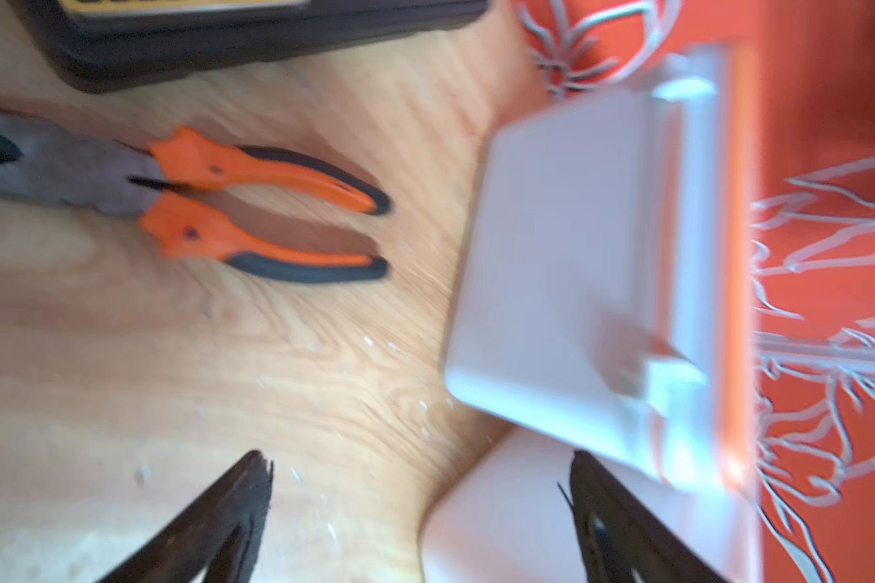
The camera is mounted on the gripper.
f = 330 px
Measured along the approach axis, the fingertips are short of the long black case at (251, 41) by 9.0 cm.
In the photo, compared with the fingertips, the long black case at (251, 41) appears higher.
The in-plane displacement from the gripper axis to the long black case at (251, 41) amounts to 6.6 cm left and 10.9 cm up.
